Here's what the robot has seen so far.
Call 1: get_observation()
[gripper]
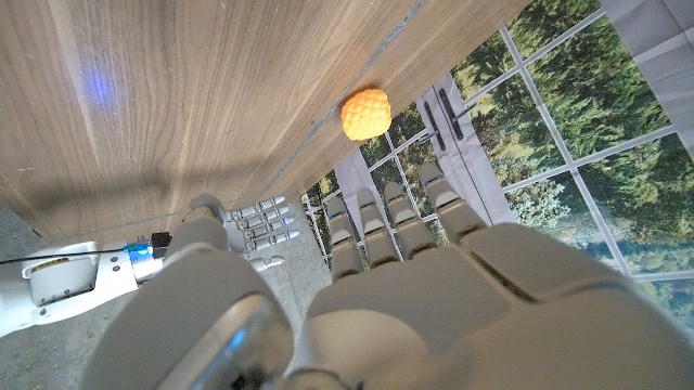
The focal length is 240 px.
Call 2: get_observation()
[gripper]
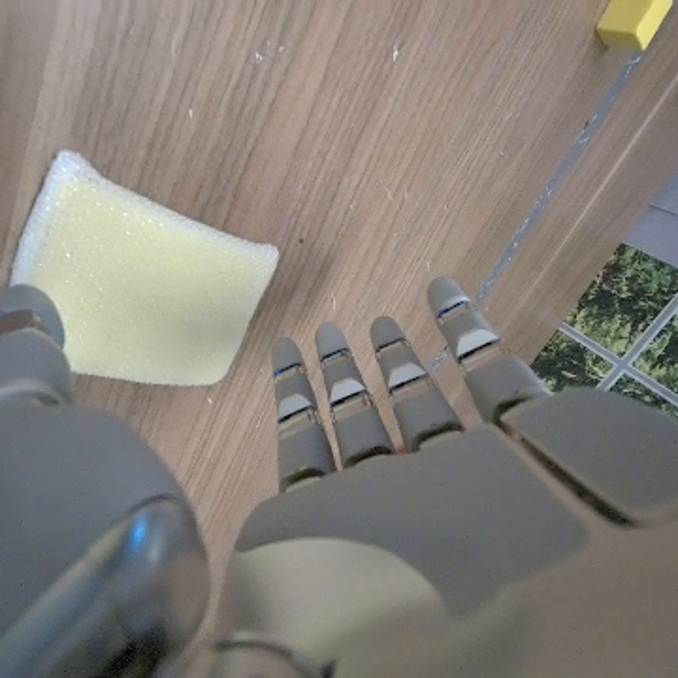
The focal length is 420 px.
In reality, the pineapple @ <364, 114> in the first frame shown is 9.5 cm wide.
